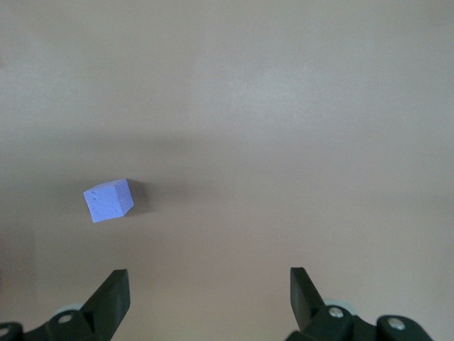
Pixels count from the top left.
> whats the distance gripper tips -> the purple block near x=108, y=200
Use centimetres. Leave out the unit.
38.9
